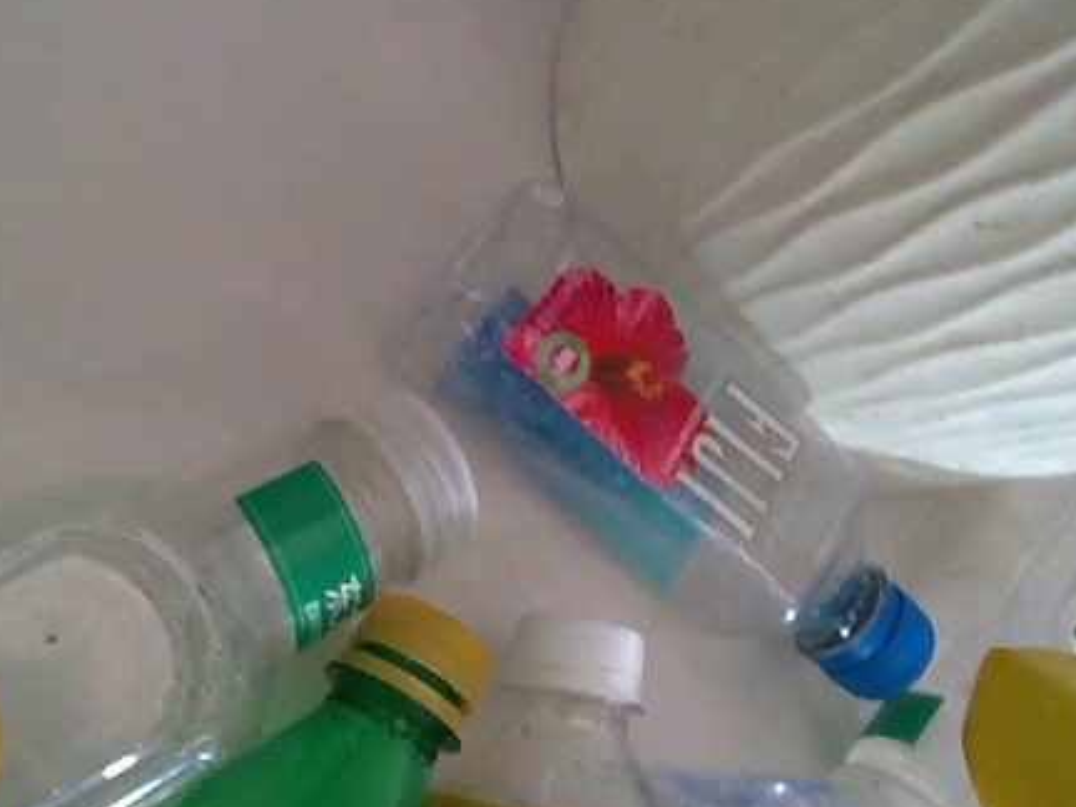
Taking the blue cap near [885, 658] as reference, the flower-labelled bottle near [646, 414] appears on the left side in the photo.
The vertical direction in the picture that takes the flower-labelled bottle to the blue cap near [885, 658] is down.
